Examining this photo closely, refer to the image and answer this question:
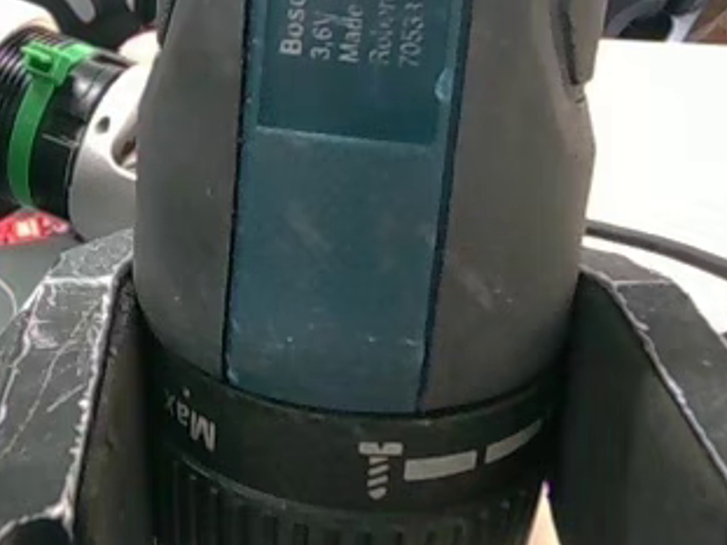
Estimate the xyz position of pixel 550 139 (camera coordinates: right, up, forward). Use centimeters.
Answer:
(1.3, 1.0, 6.7)

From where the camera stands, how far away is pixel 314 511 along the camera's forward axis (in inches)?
2.97

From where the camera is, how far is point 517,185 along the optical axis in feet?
0.220

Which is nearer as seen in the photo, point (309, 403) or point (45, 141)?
point (309, 403)

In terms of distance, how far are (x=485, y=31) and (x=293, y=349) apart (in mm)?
27

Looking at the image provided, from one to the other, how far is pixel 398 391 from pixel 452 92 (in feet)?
0.075

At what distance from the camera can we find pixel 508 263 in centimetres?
7.0

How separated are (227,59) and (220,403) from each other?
0.027m

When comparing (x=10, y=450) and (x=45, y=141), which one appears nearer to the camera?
(x=10, y=450)

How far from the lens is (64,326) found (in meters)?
0.070

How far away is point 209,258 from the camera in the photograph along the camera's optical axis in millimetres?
69

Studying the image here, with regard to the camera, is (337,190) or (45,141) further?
(45,141)

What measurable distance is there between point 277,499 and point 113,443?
0.050ft

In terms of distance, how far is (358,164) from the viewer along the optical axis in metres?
0.065

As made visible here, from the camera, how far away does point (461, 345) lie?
0.071 meters

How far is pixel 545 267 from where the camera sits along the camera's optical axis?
2.85 inches

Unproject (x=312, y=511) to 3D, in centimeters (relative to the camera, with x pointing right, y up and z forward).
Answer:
(-0.4, -1.9, 7.5)

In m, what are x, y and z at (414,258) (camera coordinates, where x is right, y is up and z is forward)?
(0.004, 0.001, 0.067)

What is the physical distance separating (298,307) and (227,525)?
22 millimetres

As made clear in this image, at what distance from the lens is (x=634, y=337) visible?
0.073 metres
